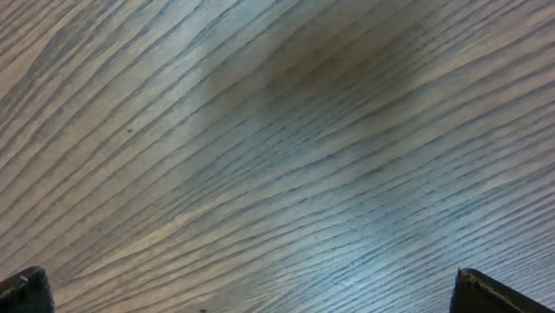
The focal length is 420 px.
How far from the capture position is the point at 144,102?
21.6cm

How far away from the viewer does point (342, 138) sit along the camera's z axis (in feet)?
0.710

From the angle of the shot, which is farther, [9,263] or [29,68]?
[9,263]

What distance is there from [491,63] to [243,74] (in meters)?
0.118

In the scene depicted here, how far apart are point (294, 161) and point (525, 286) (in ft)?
0.482

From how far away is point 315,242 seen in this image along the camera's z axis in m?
0.239

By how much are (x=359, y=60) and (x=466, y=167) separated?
79 mm

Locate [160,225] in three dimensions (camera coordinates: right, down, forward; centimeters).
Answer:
(-6.9, 4.1, 24.2)

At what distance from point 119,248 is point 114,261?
1.0 centimetres

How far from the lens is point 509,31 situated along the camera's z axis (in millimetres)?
194

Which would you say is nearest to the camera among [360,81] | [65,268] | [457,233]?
[360,81]

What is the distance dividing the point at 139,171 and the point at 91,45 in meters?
0.073

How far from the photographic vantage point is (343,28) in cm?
19.7

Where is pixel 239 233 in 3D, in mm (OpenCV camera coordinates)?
(-22, 44, 240)

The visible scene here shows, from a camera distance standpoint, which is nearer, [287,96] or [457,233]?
[287,96]

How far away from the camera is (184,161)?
0.227m

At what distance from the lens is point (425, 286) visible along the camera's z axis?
24.5cm

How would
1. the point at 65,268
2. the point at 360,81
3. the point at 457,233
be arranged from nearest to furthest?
the point at 360,81
the point at 457,233
the point at 65,268

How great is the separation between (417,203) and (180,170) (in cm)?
13.0

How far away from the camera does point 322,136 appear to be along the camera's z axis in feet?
0.711

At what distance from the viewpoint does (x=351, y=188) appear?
226mm

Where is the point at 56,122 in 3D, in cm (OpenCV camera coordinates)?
(-12.4, -1.9, 22.3)

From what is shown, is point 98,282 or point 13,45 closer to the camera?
point 13,45
